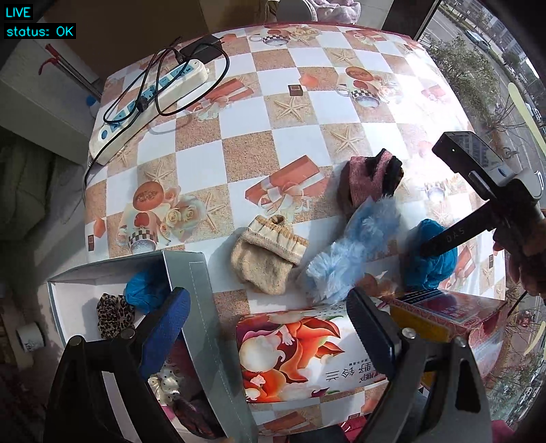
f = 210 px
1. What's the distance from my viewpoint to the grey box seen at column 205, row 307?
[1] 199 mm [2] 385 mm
1
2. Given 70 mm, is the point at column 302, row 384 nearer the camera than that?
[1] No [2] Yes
1
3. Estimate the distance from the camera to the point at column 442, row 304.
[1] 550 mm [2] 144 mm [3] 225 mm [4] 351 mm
2
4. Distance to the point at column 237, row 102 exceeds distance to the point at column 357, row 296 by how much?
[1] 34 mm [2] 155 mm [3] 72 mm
2
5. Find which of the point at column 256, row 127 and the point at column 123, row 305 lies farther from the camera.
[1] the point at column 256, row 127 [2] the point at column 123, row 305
1
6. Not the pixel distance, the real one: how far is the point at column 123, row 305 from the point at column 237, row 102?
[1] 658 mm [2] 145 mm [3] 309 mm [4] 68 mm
3
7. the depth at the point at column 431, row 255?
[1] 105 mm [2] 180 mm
2
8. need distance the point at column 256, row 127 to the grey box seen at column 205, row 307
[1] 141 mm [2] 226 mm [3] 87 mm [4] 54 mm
2
